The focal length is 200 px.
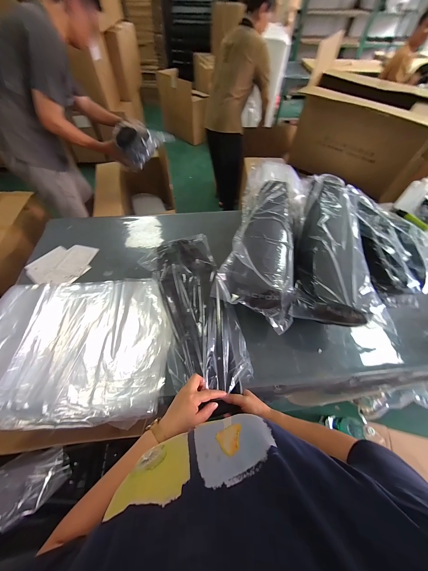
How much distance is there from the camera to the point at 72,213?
1.15 metres

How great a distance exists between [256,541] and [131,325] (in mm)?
585

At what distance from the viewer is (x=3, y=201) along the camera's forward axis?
127.9 centimetres

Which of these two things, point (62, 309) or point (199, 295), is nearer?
point (199, 295)

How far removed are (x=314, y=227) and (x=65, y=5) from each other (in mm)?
1324

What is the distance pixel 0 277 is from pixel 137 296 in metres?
0.97

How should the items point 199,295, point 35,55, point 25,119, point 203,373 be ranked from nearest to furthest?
point 203,373 → point 199,295 → point 35,55 → point 25,119

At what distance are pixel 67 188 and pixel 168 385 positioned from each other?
3.882 ft

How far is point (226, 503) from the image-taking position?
19.8 centimetres

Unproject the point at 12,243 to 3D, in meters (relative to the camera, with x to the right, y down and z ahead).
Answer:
(-1.172, -0.245, 1.167)

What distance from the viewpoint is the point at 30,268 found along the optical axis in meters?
0.74

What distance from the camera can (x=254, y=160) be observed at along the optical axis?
141.2 centimetres

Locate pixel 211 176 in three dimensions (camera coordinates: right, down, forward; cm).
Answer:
(-2.8, -124.0, 228.1)

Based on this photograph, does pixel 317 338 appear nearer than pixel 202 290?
No

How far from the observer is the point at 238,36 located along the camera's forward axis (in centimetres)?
112.4

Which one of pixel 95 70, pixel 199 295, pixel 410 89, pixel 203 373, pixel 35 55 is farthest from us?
pixel 95 70

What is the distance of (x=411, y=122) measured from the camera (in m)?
1.10

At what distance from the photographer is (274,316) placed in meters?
0.56

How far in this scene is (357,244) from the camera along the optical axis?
26.14 inches

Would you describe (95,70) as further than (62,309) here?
Yes

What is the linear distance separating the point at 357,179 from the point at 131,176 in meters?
1.73

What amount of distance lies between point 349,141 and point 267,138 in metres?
0.64

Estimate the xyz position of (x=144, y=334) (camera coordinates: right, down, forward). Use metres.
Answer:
(-0.223, 0.155, 0.641)
